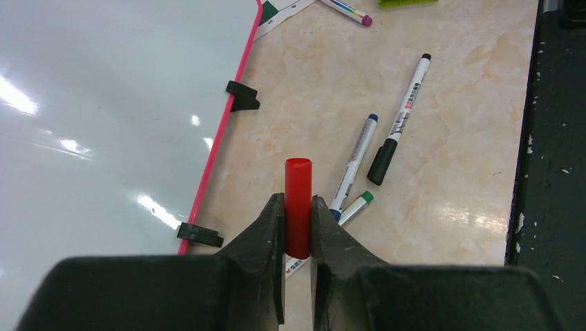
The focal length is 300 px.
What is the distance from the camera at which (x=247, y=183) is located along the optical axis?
0.287 metres

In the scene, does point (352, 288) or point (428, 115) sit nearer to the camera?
point (352, 288)

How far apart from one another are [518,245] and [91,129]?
330 mm

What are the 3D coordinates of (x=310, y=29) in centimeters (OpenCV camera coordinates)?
(1.5, -16.5, 36.0)

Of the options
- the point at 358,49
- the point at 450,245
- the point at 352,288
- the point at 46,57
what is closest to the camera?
the point at 352,288

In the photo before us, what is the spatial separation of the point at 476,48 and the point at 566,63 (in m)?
0.069

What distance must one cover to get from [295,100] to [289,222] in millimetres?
212

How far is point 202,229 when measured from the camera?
0.246 m

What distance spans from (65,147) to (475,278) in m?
0.279

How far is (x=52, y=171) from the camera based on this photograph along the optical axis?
22.0 cm

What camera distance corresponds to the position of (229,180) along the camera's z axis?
0.294 meters

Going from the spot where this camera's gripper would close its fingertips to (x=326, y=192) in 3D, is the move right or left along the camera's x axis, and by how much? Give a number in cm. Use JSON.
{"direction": "right", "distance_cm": 2.5}

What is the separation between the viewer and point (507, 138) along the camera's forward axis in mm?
235

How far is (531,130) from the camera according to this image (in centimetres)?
23.1

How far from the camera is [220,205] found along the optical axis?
28.4 centimetres

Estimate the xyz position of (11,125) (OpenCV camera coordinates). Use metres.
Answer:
(-0.209, -0.030, 0.215)

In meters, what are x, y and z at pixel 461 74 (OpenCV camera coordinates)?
(0.151, -0.085, 0.273)

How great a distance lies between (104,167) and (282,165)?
0.148m

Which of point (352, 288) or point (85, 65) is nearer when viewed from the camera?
point (352, 288)

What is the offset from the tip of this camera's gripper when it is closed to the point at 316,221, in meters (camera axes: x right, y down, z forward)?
(0.007, 0.002, -0.035)

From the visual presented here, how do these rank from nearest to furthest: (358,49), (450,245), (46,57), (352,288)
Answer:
(352,288)
(450,245)
(46,57)
(358,49)

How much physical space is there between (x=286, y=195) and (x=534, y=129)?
222 mm

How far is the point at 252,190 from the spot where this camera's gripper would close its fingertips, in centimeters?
13.9

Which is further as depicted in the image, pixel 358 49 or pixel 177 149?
pixel 358 49

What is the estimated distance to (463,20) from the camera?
300mm

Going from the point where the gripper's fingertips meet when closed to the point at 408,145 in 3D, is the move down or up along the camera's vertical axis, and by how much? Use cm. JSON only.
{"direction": "up", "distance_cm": 3.7}

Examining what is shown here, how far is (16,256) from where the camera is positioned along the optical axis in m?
0.199
